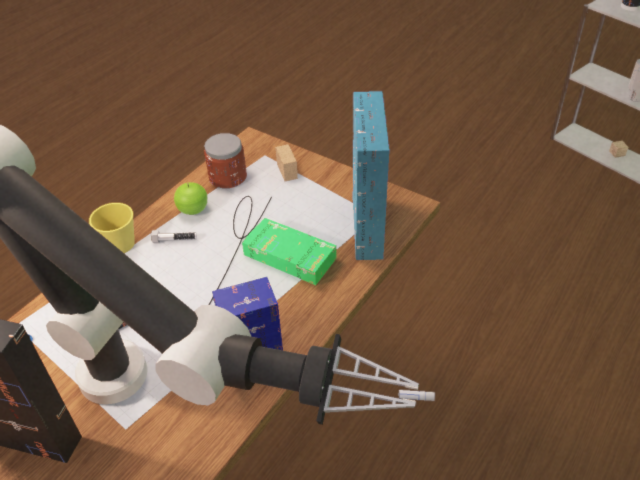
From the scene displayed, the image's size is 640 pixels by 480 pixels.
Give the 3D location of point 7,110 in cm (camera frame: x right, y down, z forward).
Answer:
(-152.3, -63.1, 334.1)

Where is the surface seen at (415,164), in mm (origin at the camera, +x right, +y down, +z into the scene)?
(412, -326, 2959)

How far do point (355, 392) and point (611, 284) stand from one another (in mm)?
1864

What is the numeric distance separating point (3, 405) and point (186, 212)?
596 mm

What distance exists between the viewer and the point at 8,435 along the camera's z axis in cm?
108.9

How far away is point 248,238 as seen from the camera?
1.408 metres

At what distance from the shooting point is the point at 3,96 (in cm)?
343.1

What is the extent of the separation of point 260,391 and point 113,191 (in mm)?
1914

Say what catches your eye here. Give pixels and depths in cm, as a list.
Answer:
- bolt (171, 236): 144.9 cm
- cup (113, 221): 145.7 cm

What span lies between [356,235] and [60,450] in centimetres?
65.3

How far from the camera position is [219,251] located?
143.8 cm

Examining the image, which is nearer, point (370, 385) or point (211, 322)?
point (211, 322)

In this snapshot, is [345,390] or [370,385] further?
[370,385]

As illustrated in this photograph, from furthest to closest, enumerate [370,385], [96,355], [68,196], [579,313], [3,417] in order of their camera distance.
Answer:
[68,196]
[579,313]
[370,385]
[96,355]
[3,417]

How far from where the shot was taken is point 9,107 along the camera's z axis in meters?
3.359

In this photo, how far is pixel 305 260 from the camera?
135.9cm

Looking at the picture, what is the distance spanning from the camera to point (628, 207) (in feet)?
8.956

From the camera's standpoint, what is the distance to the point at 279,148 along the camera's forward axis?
1599 mm
